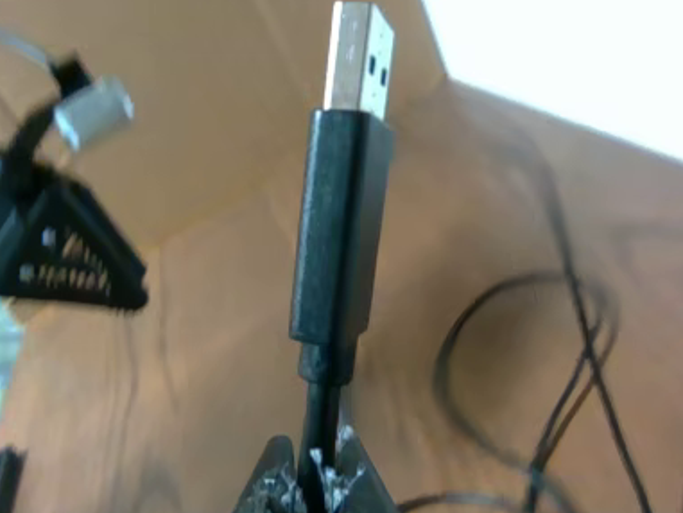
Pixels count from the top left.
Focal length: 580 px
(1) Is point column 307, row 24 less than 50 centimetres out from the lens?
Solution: No
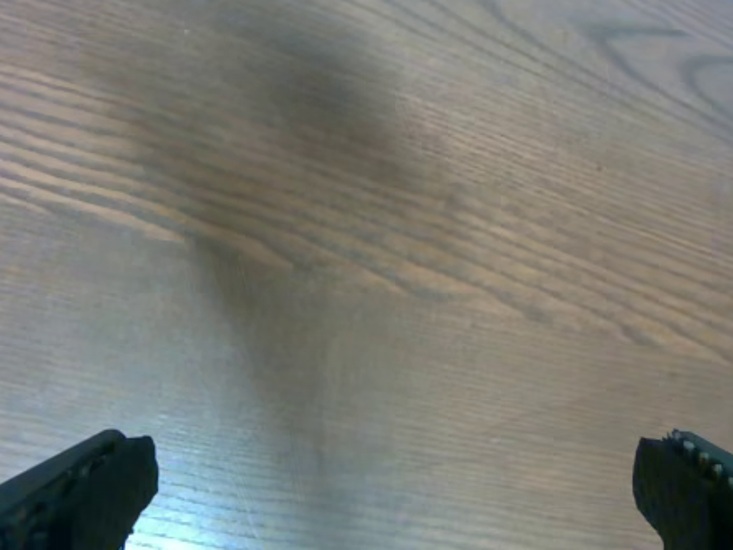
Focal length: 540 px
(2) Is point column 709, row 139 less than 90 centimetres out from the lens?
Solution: Yes
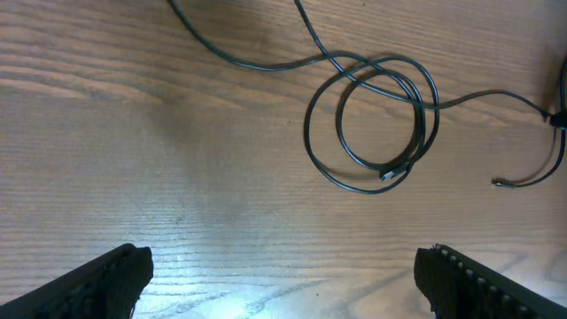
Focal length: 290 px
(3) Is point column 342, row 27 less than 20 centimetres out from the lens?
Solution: No
